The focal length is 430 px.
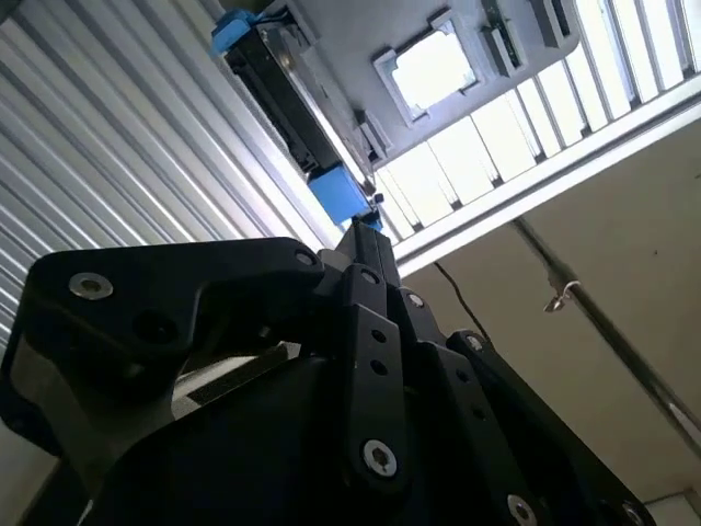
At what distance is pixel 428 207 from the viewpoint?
15.22 inches

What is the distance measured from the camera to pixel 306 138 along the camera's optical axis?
20.2 cm

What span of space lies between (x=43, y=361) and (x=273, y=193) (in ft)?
1.048

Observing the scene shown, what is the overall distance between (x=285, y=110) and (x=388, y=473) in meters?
0.170

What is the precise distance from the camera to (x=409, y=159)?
0.363 metres

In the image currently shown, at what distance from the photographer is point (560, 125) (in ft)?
1.146

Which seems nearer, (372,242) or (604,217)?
(372,242)

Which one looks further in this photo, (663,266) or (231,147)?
(663,266)

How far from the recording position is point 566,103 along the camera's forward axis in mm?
341

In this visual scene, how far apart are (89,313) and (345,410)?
0.140 feet

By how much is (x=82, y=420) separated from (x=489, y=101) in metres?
0.341

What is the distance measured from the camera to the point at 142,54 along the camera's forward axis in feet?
1.050

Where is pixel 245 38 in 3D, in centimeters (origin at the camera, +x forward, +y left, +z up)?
(18.0, 4.3, 9.3)

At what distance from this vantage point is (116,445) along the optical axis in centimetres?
6.2

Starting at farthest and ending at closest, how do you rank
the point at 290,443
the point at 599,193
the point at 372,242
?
the point at 599,193 → the point at 372,242 → the point at 290,443

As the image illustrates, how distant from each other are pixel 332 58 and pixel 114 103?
0.576 ft

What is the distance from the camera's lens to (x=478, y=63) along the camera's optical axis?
31.3 cm

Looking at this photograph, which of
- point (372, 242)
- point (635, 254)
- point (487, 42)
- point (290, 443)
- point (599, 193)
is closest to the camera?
point (290, 443)

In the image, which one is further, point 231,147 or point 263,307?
point 231,147

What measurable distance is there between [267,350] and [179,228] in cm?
32.3

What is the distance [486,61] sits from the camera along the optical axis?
0.316 metres

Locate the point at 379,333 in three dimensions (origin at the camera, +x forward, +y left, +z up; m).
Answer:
(0.094, -0.006, -0.015)

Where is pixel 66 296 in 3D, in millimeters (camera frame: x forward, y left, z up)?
(67, 44, -5)
